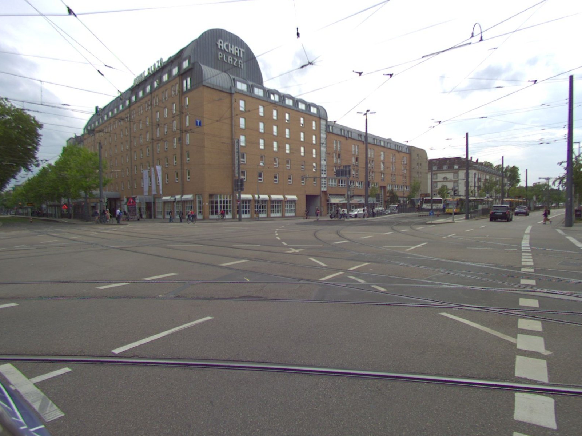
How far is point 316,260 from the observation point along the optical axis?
11699 mm

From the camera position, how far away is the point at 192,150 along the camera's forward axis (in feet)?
182

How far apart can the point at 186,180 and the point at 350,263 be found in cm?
5078

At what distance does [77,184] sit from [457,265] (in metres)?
50.9

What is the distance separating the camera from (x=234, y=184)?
54591mm

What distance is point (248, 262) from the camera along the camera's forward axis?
11.5m

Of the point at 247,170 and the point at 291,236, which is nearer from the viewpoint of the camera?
the point at 291,236

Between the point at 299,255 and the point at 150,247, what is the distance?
8156 mm

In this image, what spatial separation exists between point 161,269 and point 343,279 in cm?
531

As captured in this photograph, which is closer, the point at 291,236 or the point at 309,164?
the point at 291,236

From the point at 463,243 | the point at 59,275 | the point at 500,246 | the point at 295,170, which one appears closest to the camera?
the point at 59,275

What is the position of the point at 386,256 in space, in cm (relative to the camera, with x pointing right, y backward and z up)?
(322, -1221, -126)

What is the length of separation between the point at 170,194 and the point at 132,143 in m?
20.5

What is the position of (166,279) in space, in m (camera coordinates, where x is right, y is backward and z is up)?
(-3.03, -8.85, -1.44)

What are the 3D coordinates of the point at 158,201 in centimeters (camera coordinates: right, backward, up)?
(-2419, -6629, 300)

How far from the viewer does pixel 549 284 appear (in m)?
7.31

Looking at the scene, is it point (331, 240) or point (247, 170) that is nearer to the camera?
point (331, 240)

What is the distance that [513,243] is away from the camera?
53.2 feet

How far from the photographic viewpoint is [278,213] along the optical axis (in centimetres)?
6659

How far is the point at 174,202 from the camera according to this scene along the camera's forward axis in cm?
5976

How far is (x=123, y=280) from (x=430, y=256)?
915 centimetres

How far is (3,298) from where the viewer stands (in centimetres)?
704

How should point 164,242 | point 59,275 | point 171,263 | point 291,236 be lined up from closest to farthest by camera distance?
point 59,275 → point 171,263 → point 164,242 → point 291,236
